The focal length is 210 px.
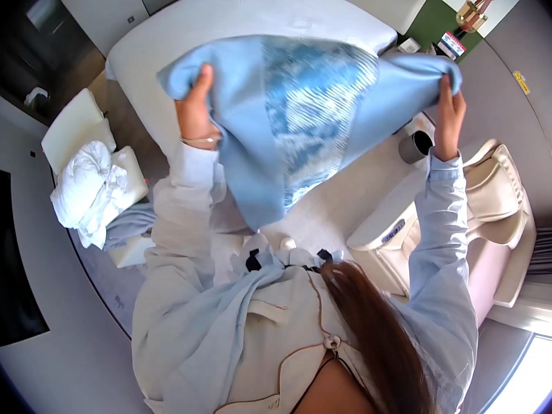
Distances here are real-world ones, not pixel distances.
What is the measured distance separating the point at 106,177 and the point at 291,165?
1.163 meters

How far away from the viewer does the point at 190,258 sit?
1.000 ft

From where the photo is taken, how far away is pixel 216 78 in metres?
0.216

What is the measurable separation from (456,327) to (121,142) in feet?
7.615

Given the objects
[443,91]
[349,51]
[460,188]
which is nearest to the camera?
[349,51]

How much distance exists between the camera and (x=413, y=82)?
0.218m

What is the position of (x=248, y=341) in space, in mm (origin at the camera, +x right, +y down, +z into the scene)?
(-31, 144, 193)

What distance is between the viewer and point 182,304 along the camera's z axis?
21.7cm

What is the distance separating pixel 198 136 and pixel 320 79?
0.546 ft

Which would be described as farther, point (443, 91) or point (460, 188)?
point (460, 188)

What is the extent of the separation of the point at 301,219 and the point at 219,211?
63.3cm

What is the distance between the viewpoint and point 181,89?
211 mm

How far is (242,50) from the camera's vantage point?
0.200 meters

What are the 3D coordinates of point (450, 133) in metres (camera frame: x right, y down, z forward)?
(0.268, -0.113, 0.228)

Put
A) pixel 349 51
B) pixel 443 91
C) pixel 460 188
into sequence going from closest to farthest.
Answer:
pixel 349 51, pixel 443 91, pixel 460 188

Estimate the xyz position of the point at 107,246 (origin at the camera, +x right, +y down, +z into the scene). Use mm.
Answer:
(-1083, 258, 1022)

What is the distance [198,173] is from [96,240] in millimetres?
1234

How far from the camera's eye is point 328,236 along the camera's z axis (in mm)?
1401

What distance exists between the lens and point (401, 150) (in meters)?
1.400

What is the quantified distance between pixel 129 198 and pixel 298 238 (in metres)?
1.110

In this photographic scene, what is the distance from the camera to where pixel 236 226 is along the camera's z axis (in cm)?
101.5
